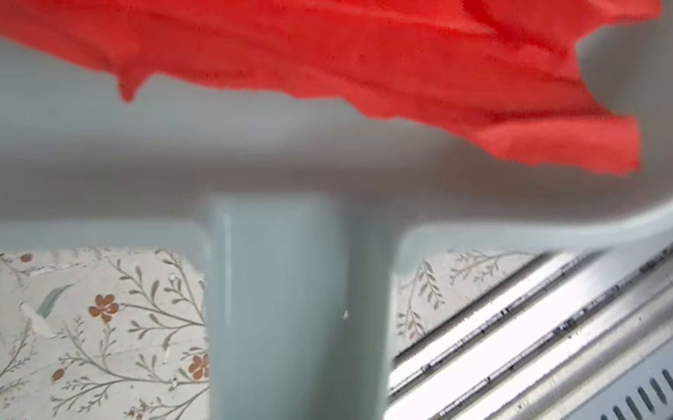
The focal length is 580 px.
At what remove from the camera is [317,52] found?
8.1 centimetres

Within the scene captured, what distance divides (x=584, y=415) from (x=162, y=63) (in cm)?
44.1

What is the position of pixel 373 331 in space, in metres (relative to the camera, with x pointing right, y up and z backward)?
(0.004, -0.013, -0.071)

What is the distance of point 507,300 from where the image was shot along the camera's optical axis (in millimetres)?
442

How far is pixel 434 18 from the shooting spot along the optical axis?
8.4 cm

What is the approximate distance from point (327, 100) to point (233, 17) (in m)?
0.018

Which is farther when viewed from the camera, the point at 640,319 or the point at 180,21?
the point at 640,319

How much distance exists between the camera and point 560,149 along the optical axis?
3.20 inches

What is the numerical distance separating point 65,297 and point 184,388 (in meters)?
0.102

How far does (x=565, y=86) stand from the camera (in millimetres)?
86

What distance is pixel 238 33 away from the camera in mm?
80

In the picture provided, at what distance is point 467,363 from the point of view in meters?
0.437

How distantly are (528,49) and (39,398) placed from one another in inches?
16.36

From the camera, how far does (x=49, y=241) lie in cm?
6.0

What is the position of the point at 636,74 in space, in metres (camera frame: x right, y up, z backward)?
(0.042, 0.019, -0.085)

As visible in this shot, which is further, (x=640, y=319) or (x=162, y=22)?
(x=640, y=319)

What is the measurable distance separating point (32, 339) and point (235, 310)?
394 mm

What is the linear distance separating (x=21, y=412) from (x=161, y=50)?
401 mm

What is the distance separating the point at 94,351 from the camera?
0.405 metres

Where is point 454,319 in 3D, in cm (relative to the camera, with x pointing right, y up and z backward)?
(8.1, -7.1, -43.7)
